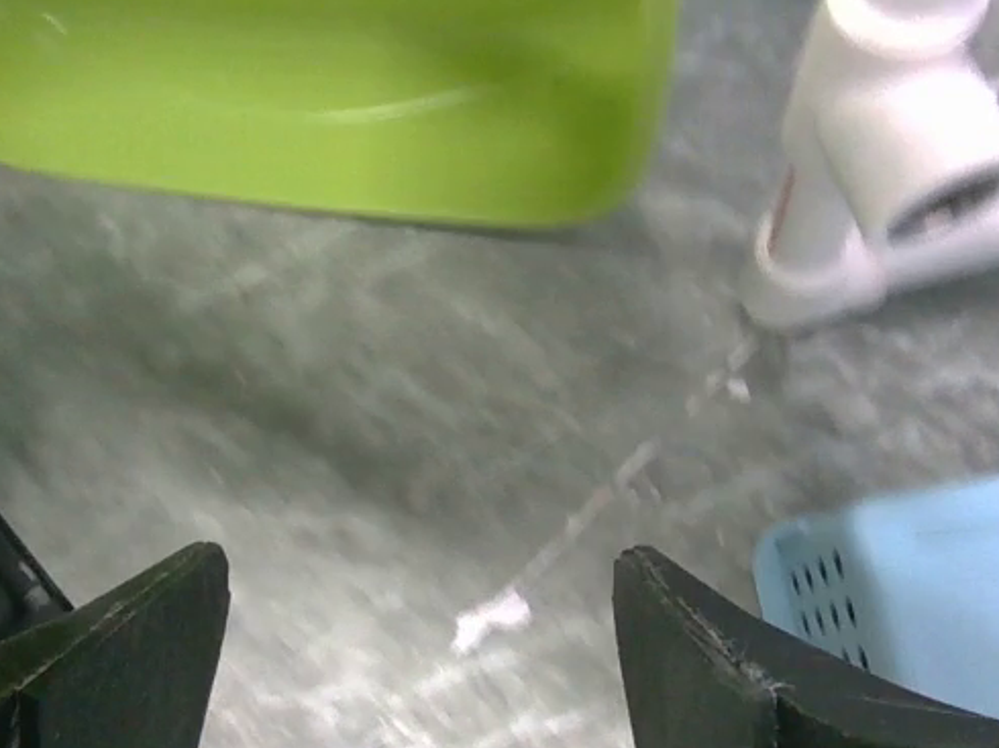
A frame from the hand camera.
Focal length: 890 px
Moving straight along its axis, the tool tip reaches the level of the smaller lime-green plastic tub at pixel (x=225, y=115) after 290 millimeters.
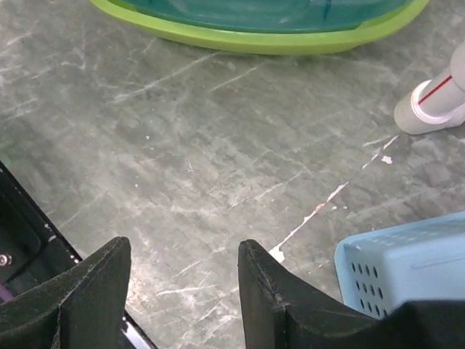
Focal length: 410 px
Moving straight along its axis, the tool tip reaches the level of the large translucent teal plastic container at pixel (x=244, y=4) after 165 millimeters.
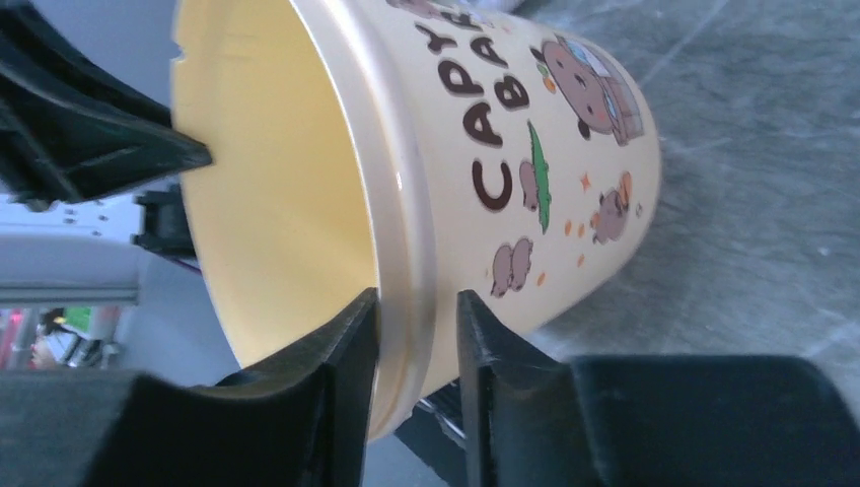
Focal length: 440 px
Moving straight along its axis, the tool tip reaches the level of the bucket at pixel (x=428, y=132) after 32 millimeters.
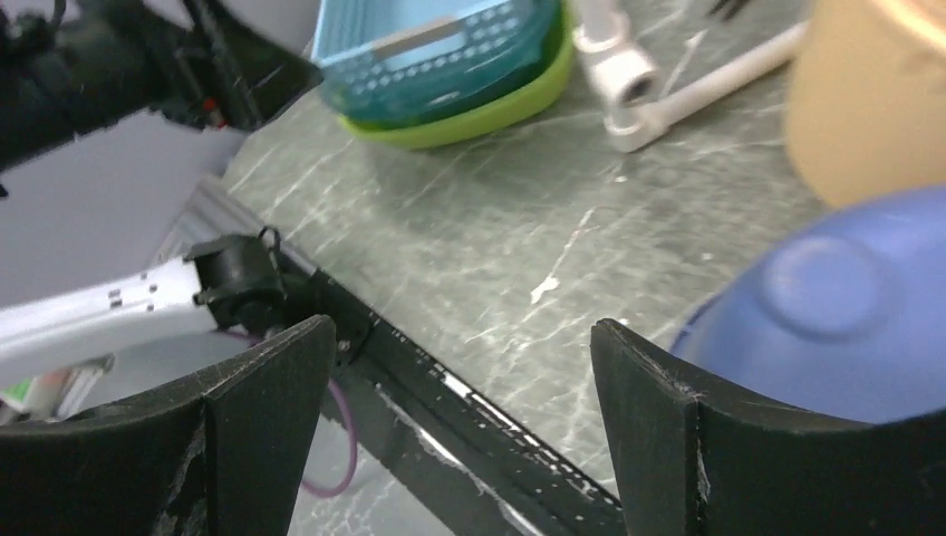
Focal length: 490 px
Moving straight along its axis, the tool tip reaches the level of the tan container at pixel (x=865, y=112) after 167 millimeters.
